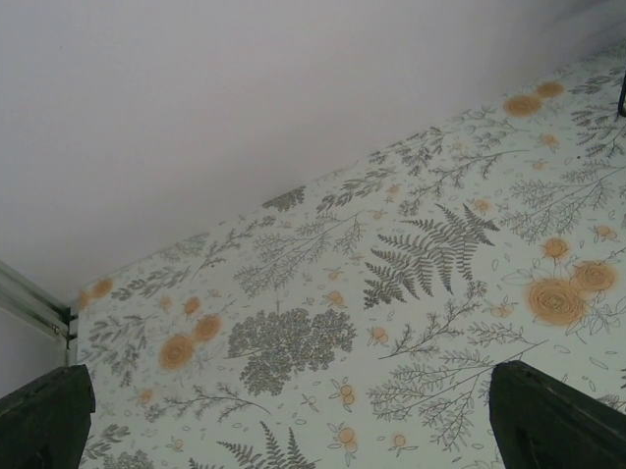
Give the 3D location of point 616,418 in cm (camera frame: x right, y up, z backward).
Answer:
(4.6, -2.8, -6.8)

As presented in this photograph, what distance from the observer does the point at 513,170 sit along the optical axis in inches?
18.80

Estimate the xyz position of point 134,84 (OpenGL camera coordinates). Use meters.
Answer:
(-0.169, 0.141, -0.386)

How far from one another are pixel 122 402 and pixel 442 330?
32.4cm

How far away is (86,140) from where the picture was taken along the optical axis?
0.407 meters

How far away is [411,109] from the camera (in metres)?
0.523

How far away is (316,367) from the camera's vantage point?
0.396 metres

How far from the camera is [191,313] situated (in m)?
0.467

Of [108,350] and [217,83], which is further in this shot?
[108,350]

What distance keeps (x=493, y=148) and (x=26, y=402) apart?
0.519 m

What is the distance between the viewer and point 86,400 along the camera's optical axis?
0.091 metres

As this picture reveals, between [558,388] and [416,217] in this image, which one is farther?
[416,217]

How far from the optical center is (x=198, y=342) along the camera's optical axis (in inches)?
17.43

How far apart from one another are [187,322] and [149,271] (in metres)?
0.103

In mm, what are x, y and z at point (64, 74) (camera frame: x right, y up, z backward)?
(-221, 143, -358)

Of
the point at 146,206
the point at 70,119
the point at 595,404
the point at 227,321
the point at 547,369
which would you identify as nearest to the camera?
the point at 595,404

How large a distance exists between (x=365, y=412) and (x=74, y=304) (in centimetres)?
40.5

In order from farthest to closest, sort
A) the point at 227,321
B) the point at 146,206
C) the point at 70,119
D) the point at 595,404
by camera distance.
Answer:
the point at 146,206 > the point at 227,321 > the point at 70,119 > the point at 595,404

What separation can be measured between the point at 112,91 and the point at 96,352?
288mm

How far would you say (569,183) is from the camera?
1.475ft

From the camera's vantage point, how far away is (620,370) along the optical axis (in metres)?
0.338

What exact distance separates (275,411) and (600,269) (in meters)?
0.312

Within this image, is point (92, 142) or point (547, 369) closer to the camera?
point (547, 369)
